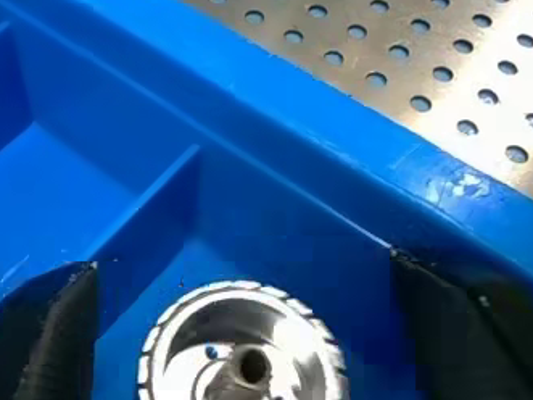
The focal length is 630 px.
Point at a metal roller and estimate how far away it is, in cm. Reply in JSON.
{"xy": [242, 378], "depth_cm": 10.8}
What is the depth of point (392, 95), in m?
0.199
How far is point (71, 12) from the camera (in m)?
0.132
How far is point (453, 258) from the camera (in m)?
0.099
